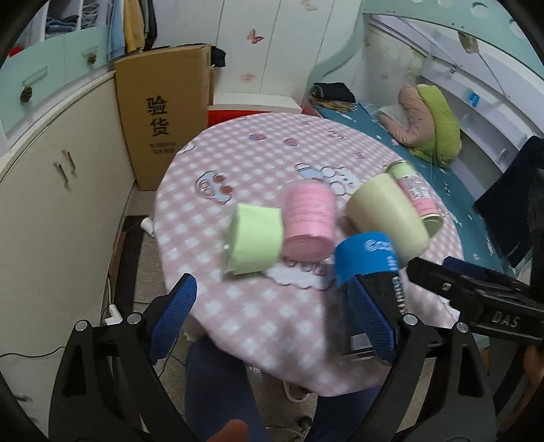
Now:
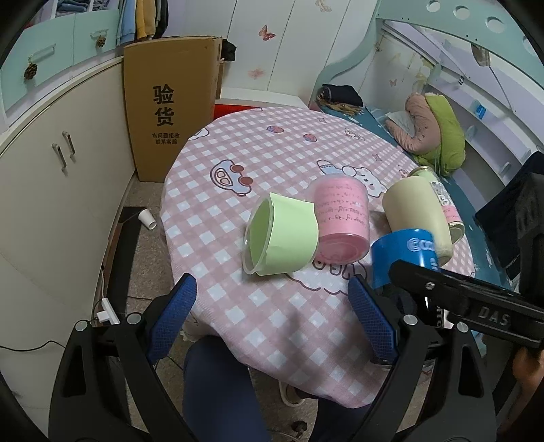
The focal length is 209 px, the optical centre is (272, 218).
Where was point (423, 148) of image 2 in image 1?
[418, 140]
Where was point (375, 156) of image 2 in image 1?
[358, 155]
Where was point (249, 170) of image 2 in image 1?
[230, 179]
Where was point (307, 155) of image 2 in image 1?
[286, 160]
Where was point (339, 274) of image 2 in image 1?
[310, 271]
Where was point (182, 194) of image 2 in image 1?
[170, 206]
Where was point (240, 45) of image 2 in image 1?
[229, 50]
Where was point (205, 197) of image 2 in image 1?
[190, 207]
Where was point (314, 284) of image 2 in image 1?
[284, 280]
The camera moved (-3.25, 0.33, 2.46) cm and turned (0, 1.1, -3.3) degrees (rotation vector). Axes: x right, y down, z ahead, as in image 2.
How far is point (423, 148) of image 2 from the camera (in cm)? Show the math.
Same point in image 1: (418, 140)
Lens distortion: too large to triangulate
Estimated depth ≈ 115.0 cm
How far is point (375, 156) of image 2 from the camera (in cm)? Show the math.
Same point in image 1: (358, 155)
Lens distortion: too large to triangulate
Estimated depth ≈ 38.9 cm
